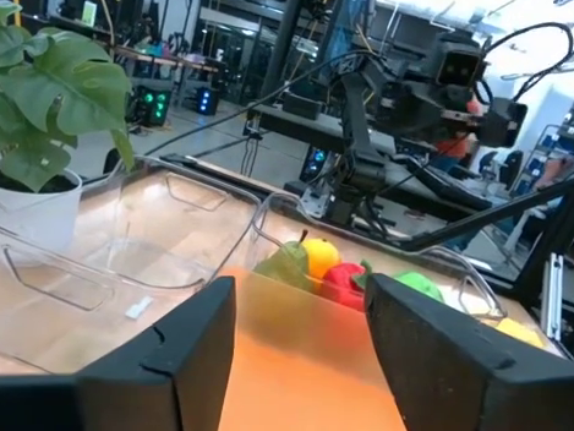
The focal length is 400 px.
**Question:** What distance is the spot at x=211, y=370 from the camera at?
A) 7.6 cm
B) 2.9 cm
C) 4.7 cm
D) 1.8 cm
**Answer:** A) 7.6 cm

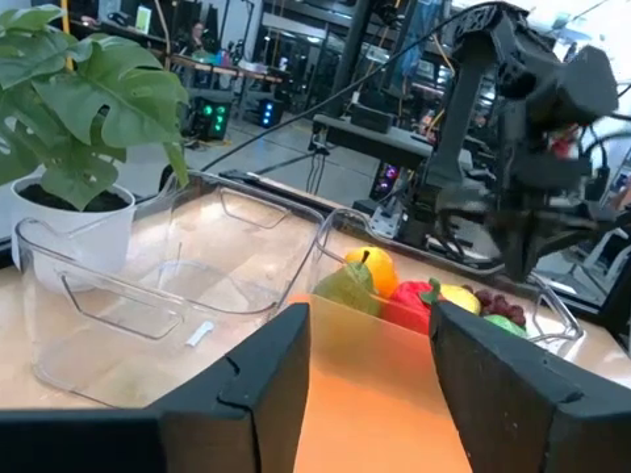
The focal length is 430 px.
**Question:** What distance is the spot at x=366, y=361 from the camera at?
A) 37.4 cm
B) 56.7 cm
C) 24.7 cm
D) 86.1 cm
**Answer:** A) 37.4 cm

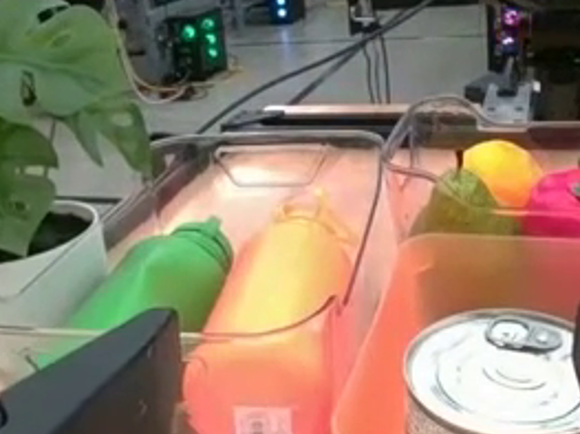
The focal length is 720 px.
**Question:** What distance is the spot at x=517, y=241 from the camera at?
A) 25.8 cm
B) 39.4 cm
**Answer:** B) 39.4 cm

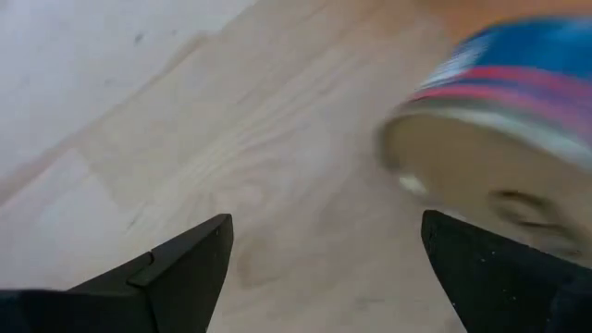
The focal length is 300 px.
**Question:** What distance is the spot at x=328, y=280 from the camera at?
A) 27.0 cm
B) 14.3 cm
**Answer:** B) 14.3 cm

